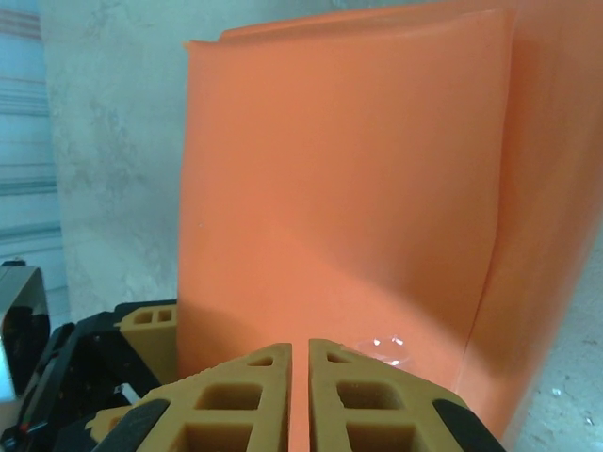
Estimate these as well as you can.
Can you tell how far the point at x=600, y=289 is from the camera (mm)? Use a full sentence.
The picture puts the point at x=600, y=289 at a depth of 130 mm.
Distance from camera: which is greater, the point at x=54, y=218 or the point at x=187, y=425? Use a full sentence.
Seen from the camera, of the point at x=54, y=218 and the point at x=187, y=425 the further one is the point at x=54, y=218.
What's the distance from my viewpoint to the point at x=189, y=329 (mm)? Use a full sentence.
In this image, the depth of the point at x=189, y=329 is roughly 191 mm.
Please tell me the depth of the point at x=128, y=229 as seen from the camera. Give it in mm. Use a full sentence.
The distance from the camera to the point at x=128, y=229 is 392 mm.
